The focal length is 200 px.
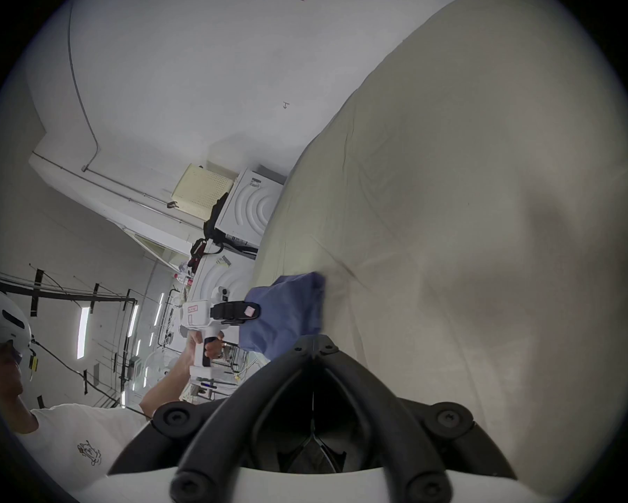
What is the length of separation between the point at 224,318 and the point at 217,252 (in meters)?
0.903

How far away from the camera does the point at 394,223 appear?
23.7 cm

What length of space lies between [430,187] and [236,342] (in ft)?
4.140

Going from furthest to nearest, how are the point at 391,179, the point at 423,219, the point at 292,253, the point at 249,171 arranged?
the point at 249,171 > the point at 292,253 > the point at 391,179 > the point at 423,219

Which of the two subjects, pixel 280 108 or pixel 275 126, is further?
pixel 275 126

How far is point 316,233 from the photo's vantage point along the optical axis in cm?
45.8

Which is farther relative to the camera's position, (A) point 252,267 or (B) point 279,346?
(A) point 252,267

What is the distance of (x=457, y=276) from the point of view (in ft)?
0.463

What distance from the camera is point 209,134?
1247mm

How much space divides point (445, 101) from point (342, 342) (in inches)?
14.92

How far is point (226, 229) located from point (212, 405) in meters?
1.299

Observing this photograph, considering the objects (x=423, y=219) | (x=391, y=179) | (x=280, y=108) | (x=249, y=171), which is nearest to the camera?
(x=423, y=219)

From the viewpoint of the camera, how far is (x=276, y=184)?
1.498 m

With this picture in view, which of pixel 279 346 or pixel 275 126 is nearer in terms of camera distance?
pixel 279 346

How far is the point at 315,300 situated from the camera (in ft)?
1.096

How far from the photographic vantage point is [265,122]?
110.7 cm

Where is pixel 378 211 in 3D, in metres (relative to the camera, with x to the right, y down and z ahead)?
(0.094, -0.059, 0.276)

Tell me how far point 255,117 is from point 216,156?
0.631 m

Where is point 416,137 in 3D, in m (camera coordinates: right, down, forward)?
(0.154, -0.172, 0.240)

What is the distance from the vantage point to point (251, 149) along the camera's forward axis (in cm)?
136.7

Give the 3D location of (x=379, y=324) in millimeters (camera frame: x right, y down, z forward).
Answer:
(73, 80, 203)

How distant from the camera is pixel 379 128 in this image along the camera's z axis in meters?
0.355

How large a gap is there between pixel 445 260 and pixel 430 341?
0.245 feet
